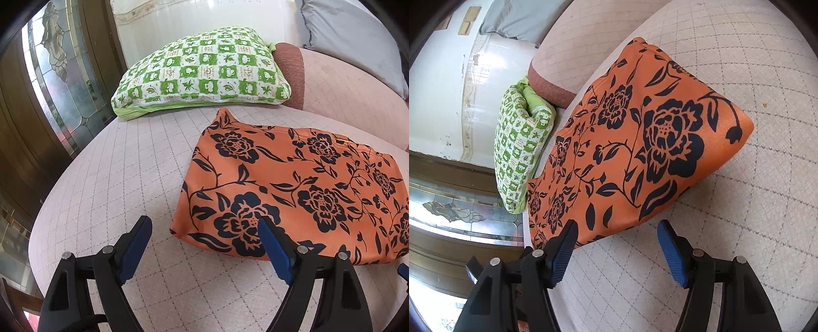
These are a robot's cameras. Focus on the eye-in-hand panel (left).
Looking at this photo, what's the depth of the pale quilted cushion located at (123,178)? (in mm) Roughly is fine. around 260 millimeters
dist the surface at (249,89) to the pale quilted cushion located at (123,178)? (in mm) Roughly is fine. around 339 millimeters
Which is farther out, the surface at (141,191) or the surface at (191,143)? the surface at (191,143)
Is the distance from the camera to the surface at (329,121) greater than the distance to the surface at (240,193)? yes
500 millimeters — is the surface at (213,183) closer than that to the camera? yes
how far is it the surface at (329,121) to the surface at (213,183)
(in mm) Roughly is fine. around 434 millimeters
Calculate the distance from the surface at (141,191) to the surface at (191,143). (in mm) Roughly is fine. around 135 millimeters
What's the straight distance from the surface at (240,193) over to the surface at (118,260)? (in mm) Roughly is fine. around 141 millimeters
